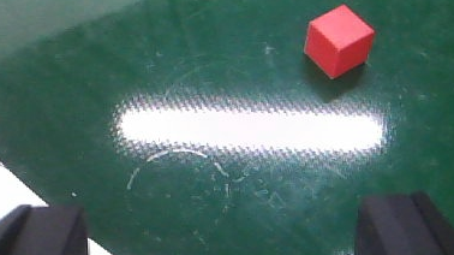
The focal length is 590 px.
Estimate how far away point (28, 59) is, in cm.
46.3
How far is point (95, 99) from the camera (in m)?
0.439
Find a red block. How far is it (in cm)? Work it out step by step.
Pixel: (340, 39)
Edges: (316, 19), (362, 63)
Size in pixels = √((362 − 316)² + (63 − 19)²) = 64 px
Actual size ≈ 5.1 cm
Depth = focal length × actual size ÷ size in pixels = 590 × 5.1 ÷ 64 = 47.0 cm
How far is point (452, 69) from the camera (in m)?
0.460
